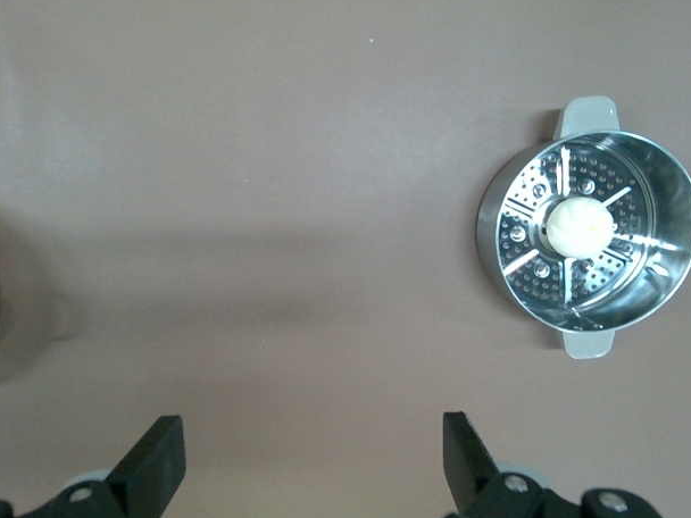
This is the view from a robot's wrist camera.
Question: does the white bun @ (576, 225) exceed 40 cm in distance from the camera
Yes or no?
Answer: yes

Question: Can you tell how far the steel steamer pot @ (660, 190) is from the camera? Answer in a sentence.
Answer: It's about 54.6 cm away.

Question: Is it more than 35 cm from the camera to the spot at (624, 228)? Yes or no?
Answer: yes

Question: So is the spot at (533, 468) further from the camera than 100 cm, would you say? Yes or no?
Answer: no

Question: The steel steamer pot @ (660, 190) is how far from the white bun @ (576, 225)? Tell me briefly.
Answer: Estimated: 11.7 cm.

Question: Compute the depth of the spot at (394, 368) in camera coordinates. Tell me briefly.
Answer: About 60.9 cm.

